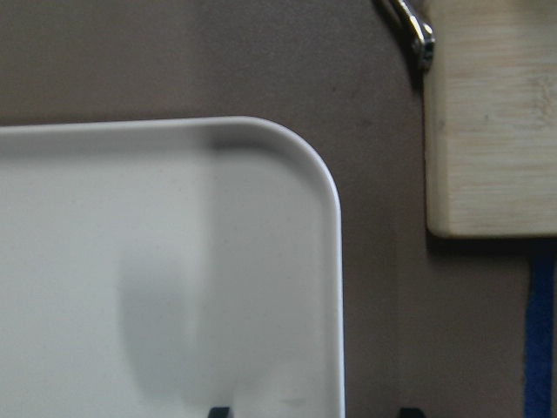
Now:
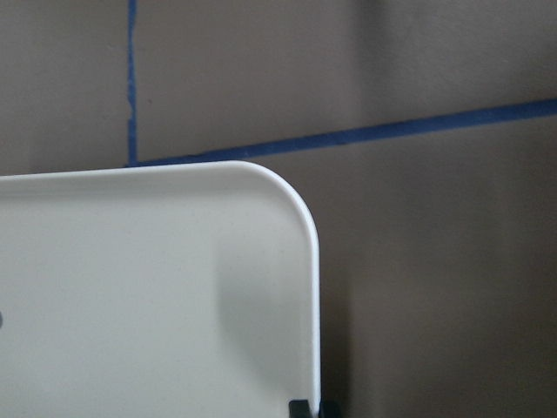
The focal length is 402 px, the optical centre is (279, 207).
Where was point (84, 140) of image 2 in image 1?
out of view
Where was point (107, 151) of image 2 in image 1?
out of view
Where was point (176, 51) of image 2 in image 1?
out of view
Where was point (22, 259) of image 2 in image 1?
out of view
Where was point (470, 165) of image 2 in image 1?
out of view
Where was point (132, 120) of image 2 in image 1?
out of view
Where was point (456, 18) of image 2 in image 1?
out of view
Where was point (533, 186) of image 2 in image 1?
out of view
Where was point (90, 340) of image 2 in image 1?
out of view
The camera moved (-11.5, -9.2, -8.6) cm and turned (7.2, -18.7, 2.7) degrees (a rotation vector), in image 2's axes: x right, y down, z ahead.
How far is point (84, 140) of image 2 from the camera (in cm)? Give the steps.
In image 1: out of view, so can't triangulate
Depth by eye ≈ 39.0 cm
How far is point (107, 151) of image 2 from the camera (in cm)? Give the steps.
In image 1: out of view, so can't triangulate
Depth by eye ≈ 37.8 cm
